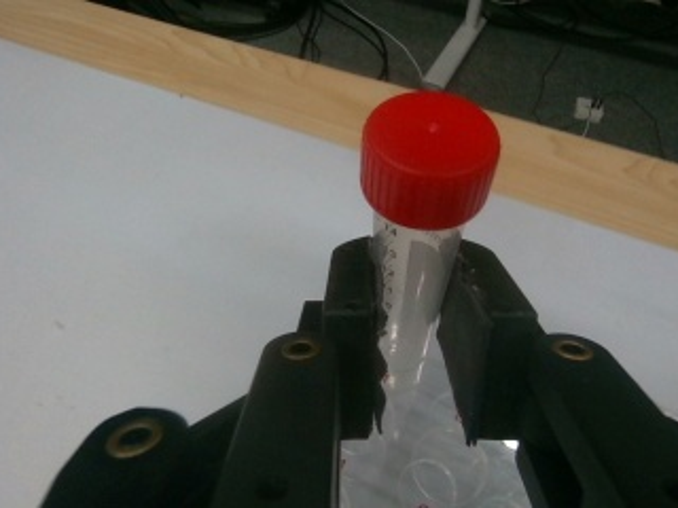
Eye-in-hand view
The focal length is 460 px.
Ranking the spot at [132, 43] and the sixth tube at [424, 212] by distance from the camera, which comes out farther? spot at [132, 43]
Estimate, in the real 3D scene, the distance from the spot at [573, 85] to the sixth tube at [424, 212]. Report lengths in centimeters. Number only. 152.3
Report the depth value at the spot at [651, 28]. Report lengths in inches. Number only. 58.8
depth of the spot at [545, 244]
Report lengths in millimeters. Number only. 233
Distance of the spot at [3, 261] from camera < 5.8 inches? Nope
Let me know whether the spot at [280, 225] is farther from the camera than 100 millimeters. Yep
